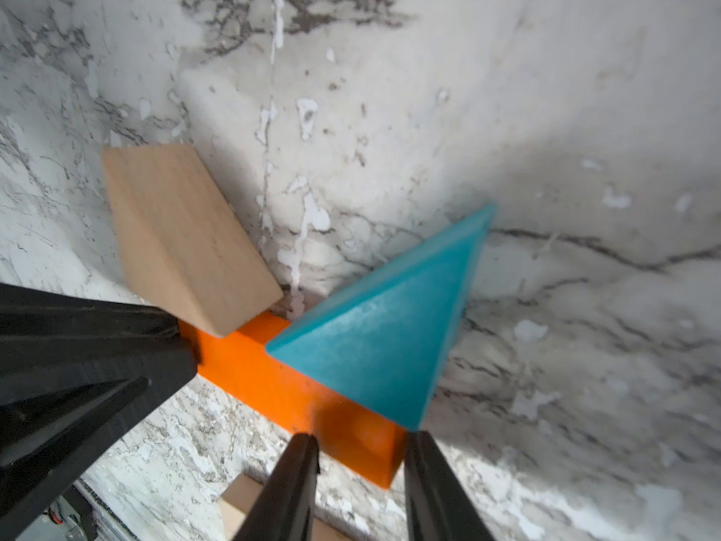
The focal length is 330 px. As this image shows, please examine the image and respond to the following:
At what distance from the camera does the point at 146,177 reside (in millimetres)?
92

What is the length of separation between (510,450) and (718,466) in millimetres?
40

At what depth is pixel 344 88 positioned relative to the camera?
0.266ft

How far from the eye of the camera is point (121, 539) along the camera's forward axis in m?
0.298

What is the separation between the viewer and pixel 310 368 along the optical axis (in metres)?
0.074

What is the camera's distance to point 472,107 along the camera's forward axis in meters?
0.070

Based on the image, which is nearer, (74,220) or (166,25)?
(166,25)

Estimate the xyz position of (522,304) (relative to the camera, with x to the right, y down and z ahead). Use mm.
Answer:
(37, 7, 78)

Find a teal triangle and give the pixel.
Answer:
(382,330)

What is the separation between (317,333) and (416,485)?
0.038m

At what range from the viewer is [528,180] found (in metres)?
0.070

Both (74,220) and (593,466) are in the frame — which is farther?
(74,220)

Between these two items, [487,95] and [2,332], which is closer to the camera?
[487,95]

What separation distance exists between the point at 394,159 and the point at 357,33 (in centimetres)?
2.8

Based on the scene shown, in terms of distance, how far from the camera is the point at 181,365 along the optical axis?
111 millimetres

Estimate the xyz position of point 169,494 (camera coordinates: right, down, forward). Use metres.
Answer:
(-0.127, 0.139, 0.218)

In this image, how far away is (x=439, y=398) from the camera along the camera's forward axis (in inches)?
3.82

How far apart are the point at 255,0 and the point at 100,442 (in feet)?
0.411
